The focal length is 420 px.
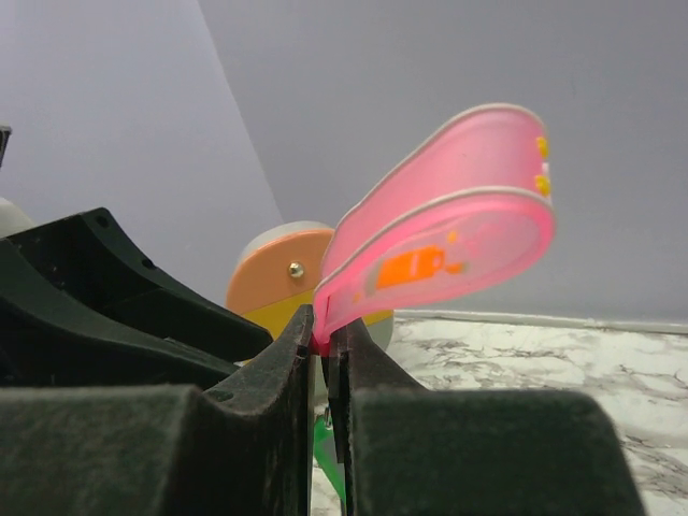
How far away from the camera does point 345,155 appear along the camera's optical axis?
2.634 feet

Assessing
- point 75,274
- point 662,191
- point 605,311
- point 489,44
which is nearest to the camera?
point 75,274

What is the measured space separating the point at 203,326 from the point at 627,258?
0.574 m

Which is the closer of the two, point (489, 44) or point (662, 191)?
point (662, 191)

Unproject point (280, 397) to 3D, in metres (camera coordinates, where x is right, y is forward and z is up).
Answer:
(-0.011, 0.071, -0.023)

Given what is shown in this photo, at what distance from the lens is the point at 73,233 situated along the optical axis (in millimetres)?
207

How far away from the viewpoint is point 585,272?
24.01 inches

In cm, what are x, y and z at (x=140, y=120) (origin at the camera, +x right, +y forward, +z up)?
(-38.2, 78.0, 25.8)

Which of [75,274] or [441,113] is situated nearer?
[75,274]

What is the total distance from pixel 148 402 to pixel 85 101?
85.3 centimetres

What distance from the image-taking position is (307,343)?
10.5 cm

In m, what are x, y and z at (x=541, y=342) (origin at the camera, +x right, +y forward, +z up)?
(0.278, 0.599, -0.117)

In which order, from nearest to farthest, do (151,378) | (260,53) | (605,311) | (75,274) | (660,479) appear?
(151,378) → (75,274) → (660,479) → (605,311) → (260,53)

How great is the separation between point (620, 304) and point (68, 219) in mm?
662

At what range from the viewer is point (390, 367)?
89 mm

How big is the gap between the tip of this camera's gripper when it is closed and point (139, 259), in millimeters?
123

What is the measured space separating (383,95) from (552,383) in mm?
498

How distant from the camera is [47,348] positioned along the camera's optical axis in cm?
16.7

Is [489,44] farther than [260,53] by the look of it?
No

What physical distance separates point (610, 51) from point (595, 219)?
0.687 feet

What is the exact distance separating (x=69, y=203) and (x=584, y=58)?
781 mm

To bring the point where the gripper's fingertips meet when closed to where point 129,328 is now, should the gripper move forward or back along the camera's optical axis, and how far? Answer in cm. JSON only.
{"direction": "forward", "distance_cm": 2.8}

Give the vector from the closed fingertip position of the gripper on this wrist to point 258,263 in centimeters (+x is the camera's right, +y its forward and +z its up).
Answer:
(-10.9, 41.1, 1.3)

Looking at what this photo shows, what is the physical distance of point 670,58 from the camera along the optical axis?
1.490 ft

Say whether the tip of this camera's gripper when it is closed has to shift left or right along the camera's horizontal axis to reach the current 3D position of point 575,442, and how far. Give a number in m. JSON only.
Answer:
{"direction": "right", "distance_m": 0.024}

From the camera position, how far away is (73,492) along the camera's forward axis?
0.029 m

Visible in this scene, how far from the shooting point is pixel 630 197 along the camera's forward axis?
0.533m
